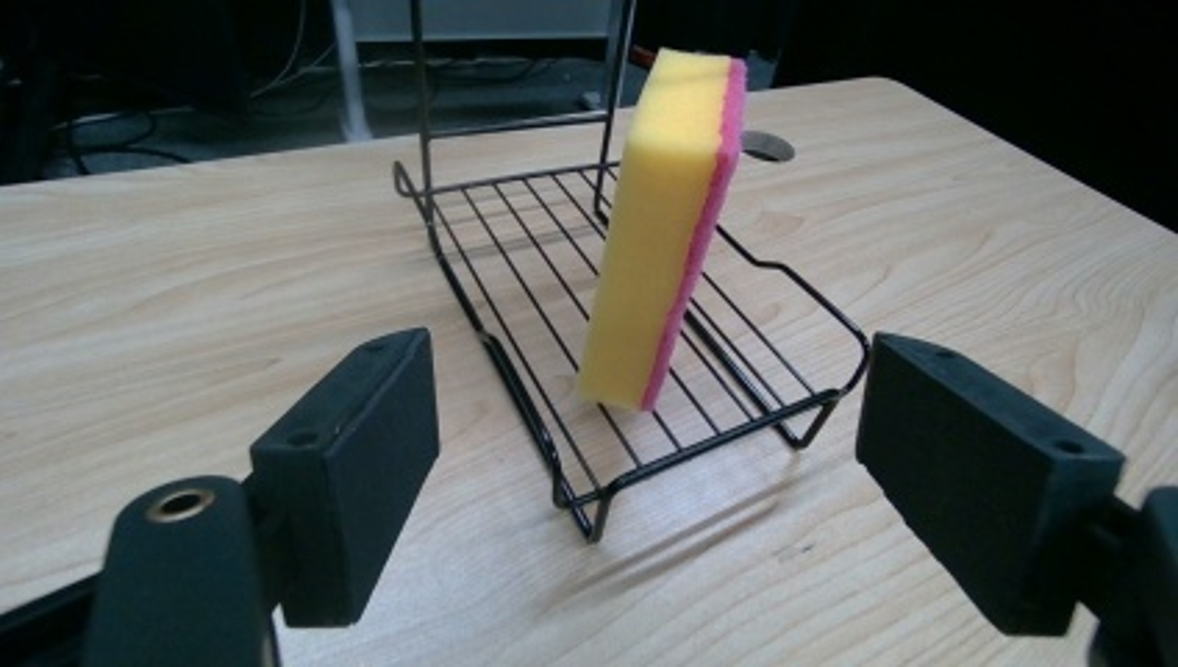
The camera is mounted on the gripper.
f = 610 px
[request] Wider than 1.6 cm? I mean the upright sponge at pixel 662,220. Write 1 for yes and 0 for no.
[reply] 1
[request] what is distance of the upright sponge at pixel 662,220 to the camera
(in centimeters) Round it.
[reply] It's 17 cm away.
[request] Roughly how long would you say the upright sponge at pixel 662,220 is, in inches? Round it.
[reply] Probably 5 in.
